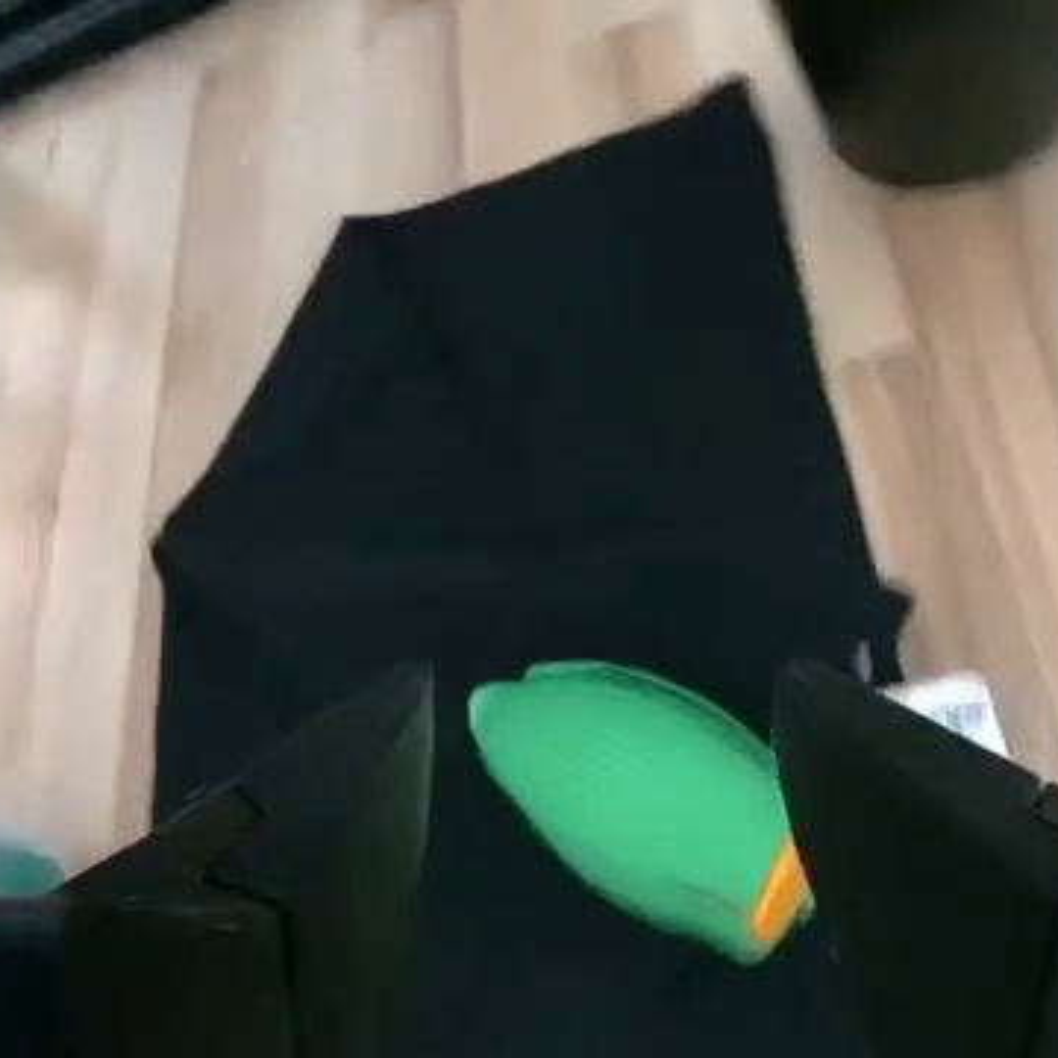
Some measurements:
* **est. length of the light green ribbed toy vegetable:** 3 inches
* **gripper opening for the light green ribbed toy vegetable:** 2 inches
* **the light green ribbed toy vegetable z distance from camera:** 8 inches
